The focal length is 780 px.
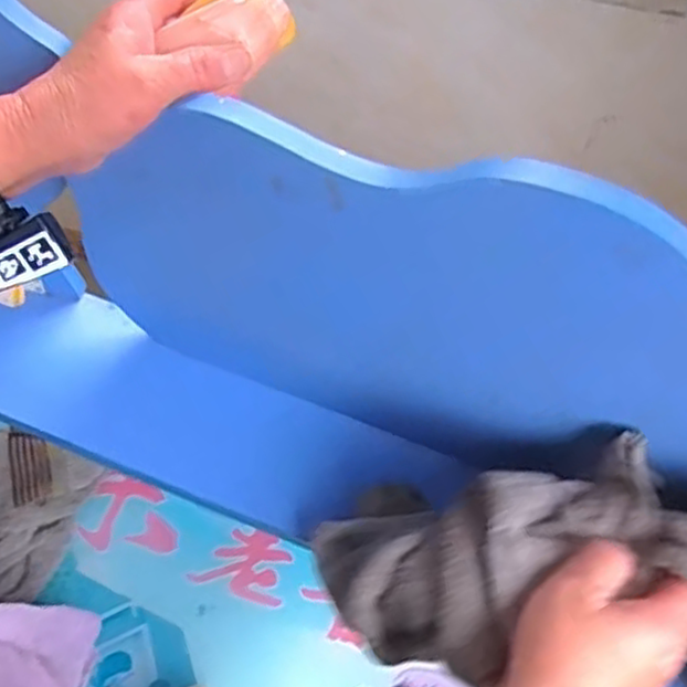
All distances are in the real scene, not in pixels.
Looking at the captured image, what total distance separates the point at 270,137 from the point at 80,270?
0.289 meters

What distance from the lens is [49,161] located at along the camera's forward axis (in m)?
0.378

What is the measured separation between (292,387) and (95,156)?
22.7 cm

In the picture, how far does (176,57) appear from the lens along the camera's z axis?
38.6cm

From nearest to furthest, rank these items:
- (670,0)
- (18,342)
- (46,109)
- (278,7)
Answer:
1. (46,109)
2. (278,7)
3. (18,342)
4. (670,0)

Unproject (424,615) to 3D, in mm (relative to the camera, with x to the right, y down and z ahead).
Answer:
(43, 145, 425)

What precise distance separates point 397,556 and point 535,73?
56.3 centimetres

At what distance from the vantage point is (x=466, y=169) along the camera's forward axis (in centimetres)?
35.5

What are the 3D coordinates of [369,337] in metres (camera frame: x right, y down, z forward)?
(0.016, -0.004, 0.485)

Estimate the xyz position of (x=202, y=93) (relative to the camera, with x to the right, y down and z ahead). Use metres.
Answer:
(-0.071, -0.126, 0.388)

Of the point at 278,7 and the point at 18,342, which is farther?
the point at 18,342

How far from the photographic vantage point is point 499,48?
31.08 inches

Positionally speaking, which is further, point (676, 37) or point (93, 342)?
point (676, 37)

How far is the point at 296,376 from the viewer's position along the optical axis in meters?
0.553

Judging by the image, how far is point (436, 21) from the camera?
0.790 m

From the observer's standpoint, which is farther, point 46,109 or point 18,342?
point 18,342

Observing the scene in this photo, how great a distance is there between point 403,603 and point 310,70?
646 mm

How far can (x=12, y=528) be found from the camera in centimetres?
61.2

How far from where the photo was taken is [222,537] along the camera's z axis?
64.2 cm

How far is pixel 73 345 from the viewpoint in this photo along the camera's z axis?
58.4 cm

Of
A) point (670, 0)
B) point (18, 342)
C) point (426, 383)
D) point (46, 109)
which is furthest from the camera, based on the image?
point (670, 0)

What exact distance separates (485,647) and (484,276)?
19.0 centimetres

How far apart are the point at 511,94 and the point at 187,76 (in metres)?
0.538
